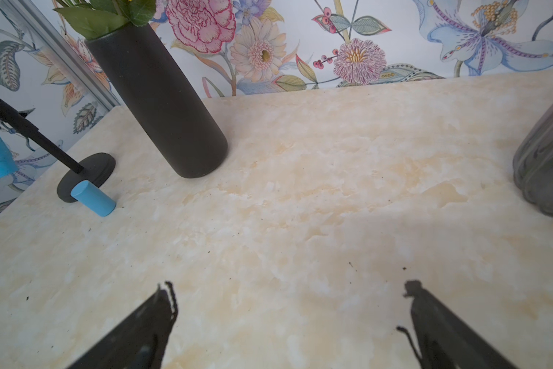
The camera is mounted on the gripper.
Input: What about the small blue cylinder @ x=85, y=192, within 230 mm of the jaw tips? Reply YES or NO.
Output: NO.
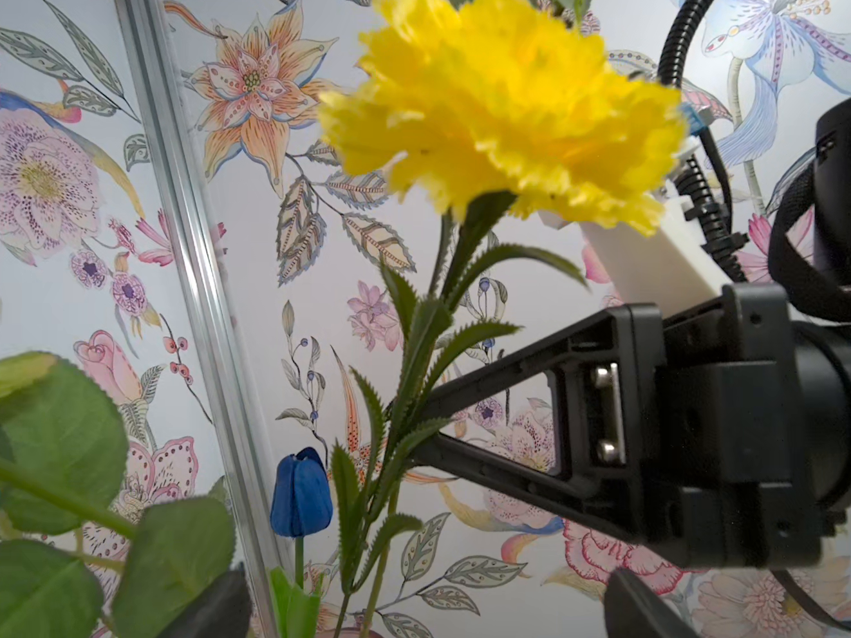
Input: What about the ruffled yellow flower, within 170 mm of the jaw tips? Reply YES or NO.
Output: YES.
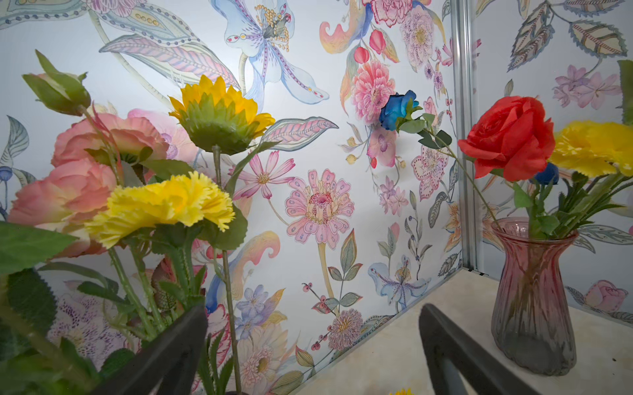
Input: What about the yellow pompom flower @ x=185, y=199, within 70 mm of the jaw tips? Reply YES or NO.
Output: NO.
